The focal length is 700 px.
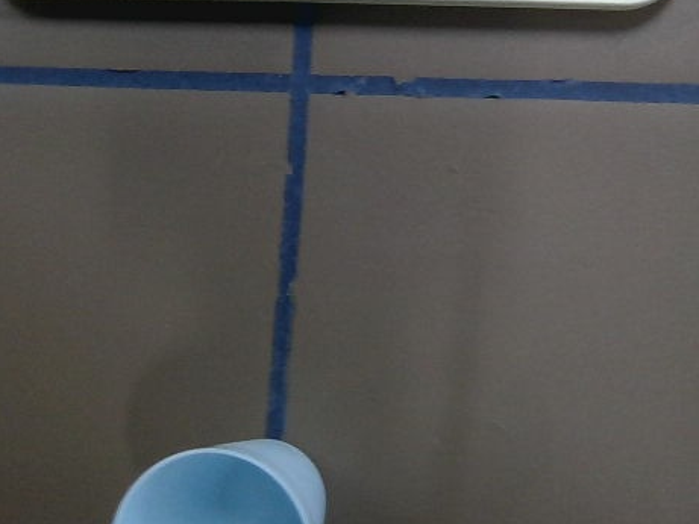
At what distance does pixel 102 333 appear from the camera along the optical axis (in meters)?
0.36

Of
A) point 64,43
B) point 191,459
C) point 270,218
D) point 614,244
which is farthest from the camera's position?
point 64,43

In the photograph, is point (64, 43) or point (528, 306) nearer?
point (528, 306)

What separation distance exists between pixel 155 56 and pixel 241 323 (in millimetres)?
147

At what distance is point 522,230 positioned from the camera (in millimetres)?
337

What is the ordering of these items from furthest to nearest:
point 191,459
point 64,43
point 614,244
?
point 64,43, point 614,244, point 191,459

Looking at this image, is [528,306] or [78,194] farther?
[78,194]

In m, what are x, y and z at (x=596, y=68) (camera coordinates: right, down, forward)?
(0.122, -0.095, 0.337)

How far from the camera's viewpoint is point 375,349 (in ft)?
1.12

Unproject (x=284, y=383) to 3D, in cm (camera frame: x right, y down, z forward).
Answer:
(-3.2, 6.0, 34.8)

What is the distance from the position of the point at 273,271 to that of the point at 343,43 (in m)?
0.12

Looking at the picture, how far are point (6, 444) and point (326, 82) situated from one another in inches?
9.65

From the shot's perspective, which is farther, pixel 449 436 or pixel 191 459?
pixel 449 436

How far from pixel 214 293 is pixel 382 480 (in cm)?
12.4

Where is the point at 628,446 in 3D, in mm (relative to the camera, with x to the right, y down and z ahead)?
(130, 86, 323)

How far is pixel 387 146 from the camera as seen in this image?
1.146ft

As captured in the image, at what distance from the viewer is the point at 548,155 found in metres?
0.34

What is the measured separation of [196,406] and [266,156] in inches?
5.11

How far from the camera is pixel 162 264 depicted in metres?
0.36

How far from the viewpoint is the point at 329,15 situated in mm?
359

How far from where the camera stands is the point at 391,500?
1.103ft

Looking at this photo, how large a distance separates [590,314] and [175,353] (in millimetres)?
205

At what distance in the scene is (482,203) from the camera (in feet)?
1.12
